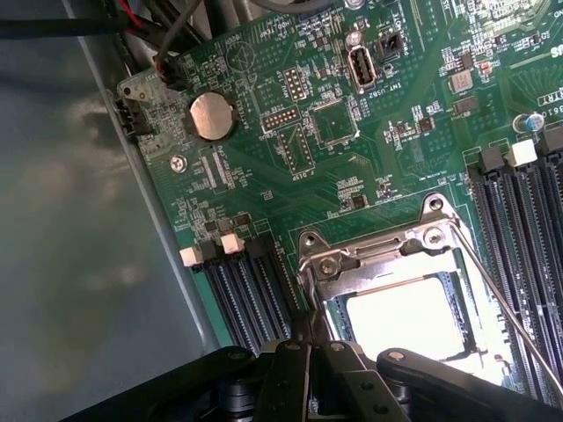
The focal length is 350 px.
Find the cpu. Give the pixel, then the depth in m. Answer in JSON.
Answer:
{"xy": [414, 320], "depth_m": 0.152}

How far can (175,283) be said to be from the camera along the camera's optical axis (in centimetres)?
16.7

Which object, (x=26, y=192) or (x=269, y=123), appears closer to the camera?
(x=26, y=192)

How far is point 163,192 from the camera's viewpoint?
0.17m

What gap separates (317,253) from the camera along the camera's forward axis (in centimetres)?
15.8

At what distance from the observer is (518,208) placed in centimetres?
13.8

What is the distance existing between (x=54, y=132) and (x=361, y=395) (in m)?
0.13

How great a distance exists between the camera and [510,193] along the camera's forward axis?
0.14 m

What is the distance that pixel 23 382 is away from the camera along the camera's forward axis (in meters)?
0.09

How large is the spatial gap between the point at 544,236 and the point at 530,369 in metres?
0.06

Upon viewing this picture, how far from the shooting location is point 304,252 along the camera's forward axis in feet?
0.53

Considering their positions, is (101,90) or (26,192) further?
(101,90)

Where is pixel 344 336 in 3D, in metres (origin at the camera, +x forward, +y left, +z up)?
(0.163, -0.030, -0.057)

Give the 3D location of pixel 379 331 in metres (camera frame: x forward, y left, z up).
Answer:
(0.156, -0.044, -0.053)

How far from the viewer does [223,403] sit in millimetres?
96

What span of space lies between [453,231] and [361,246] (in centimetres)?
3.9

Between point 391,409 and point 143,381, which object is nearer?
point 391,409
